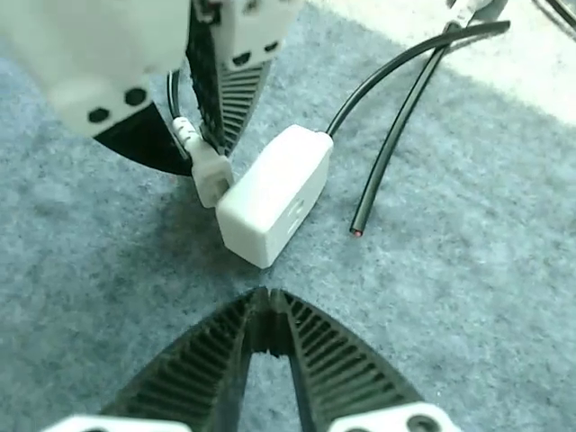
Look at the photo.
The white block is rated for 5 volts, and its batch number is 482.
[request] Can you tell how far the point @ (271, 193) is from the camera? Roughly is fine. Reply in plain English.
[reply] In camera coordinates, the point @ (271, 193) has a depth of 13 centimeters.
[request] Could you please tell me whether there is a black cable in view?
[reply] Yes, there is a black cable in view.
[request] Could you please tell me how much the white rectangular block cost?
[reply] I'm sorry, but the price can't be told from this photo.
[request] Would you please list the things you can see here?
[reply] Gripper fingers, white block, small white connector, black cables, grey surface.
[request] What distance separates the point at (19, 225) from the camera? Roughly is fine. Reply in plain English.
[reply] The camera sees the point at (19, 225) at a depth of 17 centimeters.
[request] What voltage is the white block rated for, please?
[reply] The white block is rated for 5 volts.
